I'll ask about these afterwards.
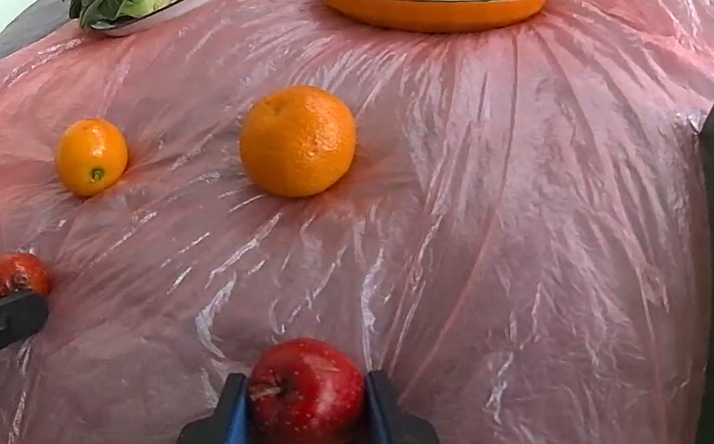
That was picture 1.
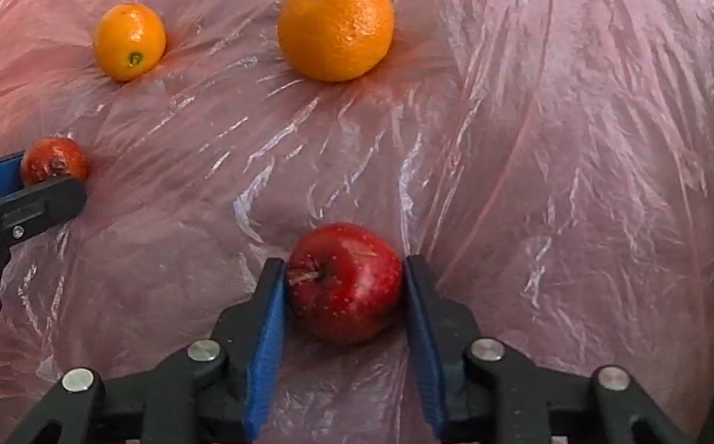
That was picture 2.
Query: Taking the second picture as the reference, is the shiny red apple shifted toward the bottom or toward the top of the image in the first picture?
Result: toward the bottom
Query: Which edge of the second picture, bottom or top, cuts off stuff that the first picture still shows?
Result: top
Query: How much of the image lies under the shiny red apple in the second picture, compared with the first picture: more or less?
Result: more
